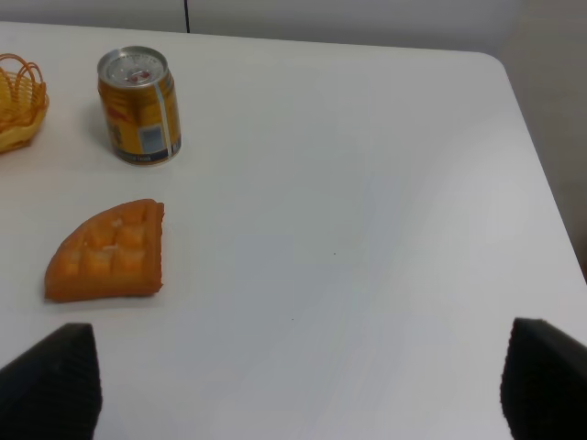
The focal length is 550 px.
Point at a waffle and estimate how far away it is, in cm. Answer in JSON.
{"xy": [115, 255], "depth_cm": 42.2}
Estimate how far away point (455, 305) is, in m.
0.447
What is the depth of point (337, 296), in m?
0.446
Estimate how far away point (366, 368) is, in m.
0.408
